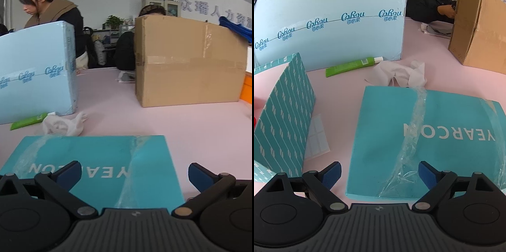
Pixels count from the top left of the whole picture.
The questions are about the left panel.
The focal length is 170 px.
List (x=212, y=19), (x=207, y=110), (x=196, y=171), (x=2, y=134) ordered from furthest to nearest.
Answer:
1. (x=212, y=19)
2. (x=207, y=110)
3. (x=2, y=134)
4. (x=196, y=171)

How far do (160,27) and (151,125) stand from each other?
0.869 ft

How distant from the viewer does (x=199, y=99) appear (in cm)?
51.4

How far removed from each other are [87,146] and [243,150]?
34.0cm

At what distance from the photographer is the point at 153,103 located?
49.5 centimetres

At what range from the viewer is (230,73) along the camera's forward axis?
1.559 ft

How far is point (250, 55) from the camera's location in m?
2.279

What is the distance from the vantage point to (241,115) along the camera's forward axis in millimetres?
455

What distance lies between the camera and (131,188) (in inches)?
8.36

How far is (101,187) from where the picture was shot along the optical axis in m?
0.217

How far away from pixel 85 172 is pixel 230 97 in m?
0.569

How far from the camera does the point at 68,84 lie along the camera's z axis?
427mm

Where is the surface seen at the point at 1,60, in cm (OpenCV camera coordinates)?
(-35.4, -18.1, 34.3)

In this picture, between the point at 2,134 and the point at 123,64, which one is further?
the point at 123,64

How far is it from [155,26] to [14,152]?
44.9 cm

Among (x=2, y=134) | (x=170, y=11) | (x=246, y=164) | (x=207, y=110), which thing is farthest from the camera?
(x=170, y=11)

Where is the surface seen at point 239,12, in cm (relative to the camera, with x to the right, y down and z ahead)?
(326.3, -331.4, 309.6)

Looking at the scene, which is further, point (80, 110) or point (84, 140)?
point (80, 110)

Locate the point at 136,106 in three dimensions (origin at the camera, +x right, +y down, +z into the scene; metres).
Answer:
(0.032, -0.062, 0.517)

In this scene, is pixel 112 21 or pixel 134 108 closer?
pixel 134 108

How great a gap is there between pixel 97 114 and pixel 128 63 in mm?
500

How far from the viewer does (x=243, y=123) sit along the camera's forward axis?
409mm

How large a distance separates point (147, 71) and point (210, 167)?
296 mm
